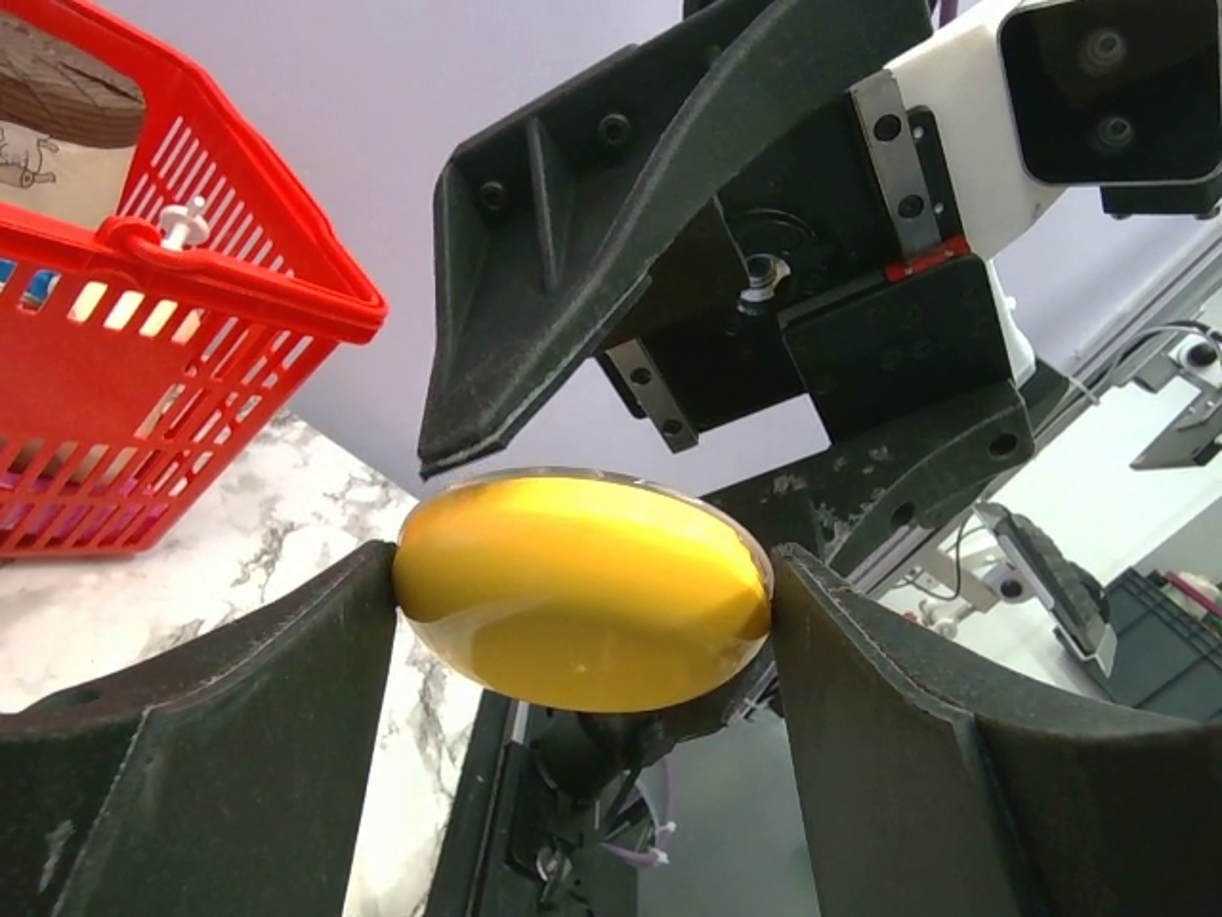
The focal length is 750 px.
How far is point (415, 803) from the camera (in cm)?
49.4
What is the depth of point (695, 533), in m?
0.122
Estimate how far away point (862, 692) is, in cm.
9.1
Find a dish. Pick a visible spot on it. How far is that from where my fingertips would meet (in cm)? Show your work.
Where the fingertips would meet: pixel (584, 562), depth ≈ 14.9 cm
Dish: pixel (583, 593), depth ≈ 11.7 cm
Forward = object depth - fingertip depth = 11.7 - 14.9 = -3.2 cm
Right of the fingertips ≈ 0.1 cm
Down from the fingertips ≈ 0.1 cm
Total distance = sqrt(forward^2 + right^2 + down^2) = sqrt((-3.2)^2 + 0.1^2 + 0.1^2) = 3.2 cm
